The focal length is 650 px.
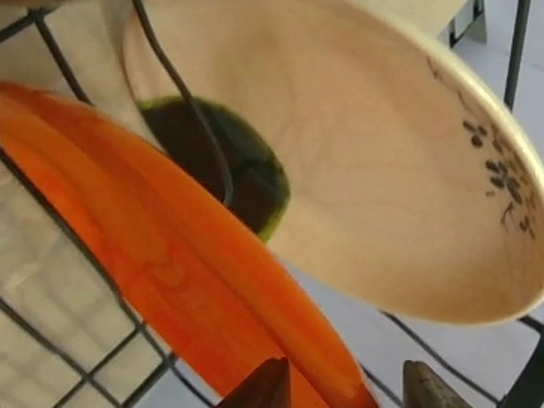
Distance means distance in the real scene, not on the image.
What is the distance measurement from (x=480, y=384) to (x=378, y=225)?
6.62 inches

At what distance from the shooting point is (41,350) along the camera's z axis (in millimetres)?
263

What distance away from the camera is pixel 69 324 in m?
0.267

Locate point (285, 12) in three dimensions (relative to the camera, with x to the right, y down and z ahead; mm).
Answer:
(4, -47, 162)

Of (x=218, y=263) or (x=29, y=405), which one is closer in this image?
(x=218, y=263)

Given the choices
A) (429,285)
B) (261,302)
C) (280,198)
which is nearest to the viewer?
(261,302)

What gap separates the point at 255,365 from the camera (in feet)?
0.476

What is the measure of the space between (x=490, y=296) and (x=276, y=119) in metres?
0.091

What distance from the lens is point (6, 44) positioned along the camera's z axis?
18.7 cm

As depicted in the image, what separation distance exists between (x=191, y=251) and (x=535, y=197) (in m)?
0.083

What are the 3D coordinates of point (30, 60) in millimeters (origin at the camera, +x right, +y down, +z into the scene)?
(-68, -41, 195)

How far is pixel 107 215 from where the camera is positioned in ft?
0.487

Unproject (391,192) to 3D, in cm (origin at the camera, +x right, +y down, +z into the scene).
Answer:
(3.9, -0.4, 21.0)

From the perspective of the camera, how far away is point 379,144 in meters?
0.194

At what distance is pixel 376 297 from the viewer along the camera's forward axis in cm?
24.9

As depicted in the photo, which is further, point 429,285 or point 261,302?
point 429,285

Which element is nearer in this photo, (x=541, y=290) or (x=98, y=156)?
(x=98, y=156)

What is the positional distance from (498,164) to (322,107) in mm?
60

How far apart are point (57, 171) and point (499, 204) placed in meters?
0.112

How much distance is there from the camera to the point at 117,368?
30.5cm

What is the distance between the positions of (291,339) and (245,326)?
0.037ft

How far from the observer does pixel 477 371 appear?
0.350 meters

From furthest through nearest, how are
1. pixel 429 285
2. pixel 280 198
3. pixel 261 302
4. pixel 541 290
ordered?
pixel 280 198, pixel 429 285, pixel 541 290, pixel 261 302
